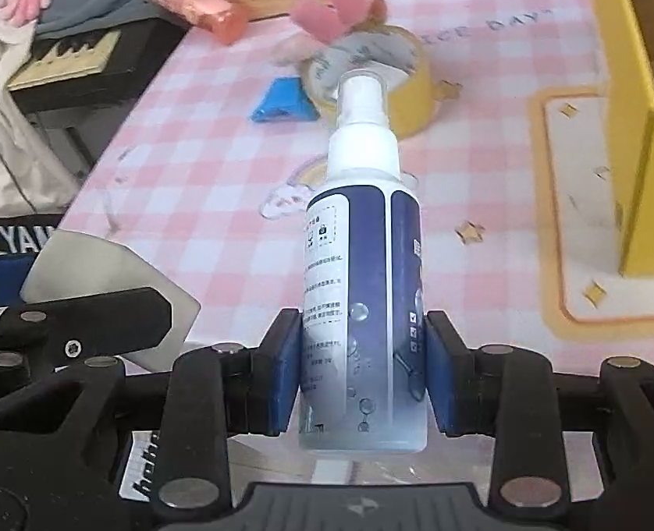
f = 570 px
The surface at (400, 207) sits 0.139m from the camera.
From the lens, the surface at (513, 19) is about 0.467m away.
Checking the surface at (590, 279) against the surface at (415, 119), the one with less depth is the surface at (590, 279).
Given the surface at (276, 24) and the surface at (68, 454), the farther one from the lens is the surface at (276, 24).
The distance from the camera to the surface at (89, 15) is 0.622m.
